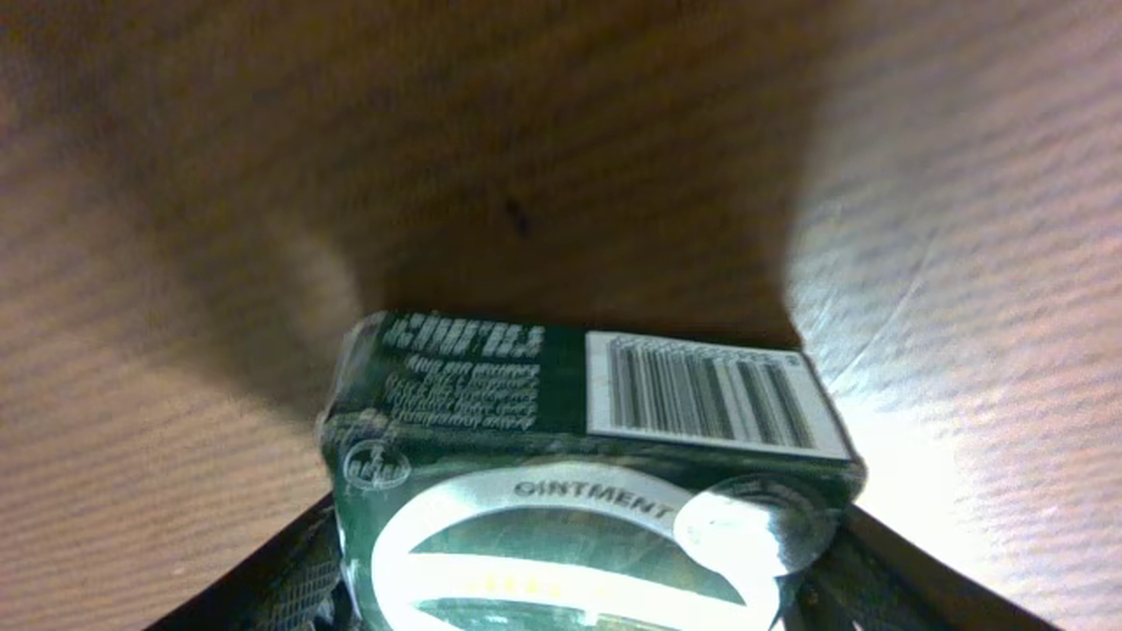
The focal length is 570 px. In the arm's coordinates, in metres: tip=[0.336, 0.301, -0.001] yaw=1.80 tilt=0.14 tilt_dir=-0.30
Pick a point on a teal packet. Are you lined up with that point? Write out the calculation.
Teal packet: at (598, 479)
Where the gripper would land: (558, 478)
Gap right in the picture ≈ 0.006 m
Gap up in the picture ≈ 0.029 m
Picture right, in the arm's axes = (cos(yaw), sin(yaw)) = (cos(1.80), sin(1.80)) = (-0.227, 0.974)
Picture up, in the arm's axes = (-sin(yaw), cos(yaw)) = (-0.974, -0.227)
Move = gap right × picture right + gap up × picture up = 0.006 × (-0.227, 0.974) + 0.029 × (-0.974, -0.227) = (-0.030, -0.001) m
Target = tip + move = (0.336, 0.301) + (-0.030, -0.001) = (0.306, 0.300) m
Distance to move = √((-0.030)² + (-0.001)²) = 0.030 m
Lined up (within 0.02 m)? 0.030 ≥ 0.02, so no
